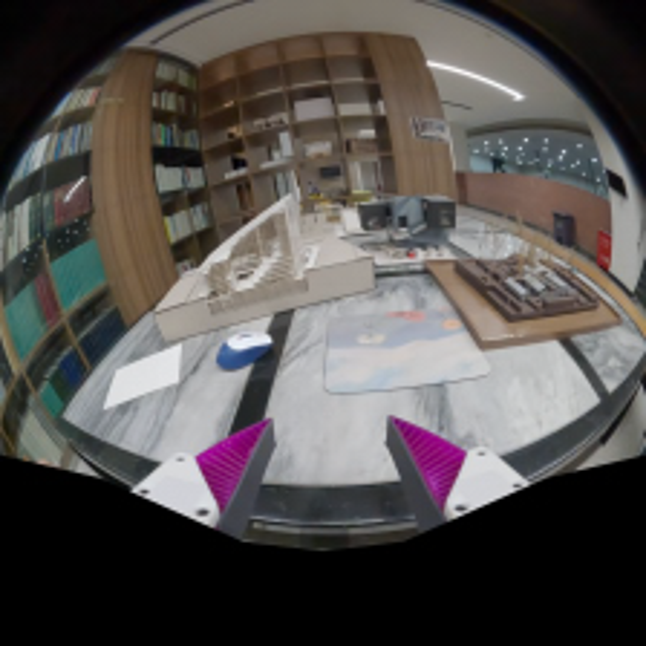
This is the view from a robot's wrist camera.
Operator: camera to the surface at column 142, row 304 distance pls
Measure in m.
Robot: 1.519
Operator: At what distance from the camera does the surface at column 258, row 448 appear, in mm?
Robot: 116
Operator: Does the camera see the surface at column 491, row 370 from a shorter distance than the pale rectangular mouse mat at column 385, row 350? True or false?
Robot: True
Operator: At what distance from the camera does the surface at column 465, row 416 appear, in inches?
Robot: 10.3
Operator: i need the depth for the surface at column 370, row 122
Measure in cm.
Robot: 230.2
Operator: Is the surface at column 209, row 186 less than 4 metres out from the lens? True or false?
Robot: True
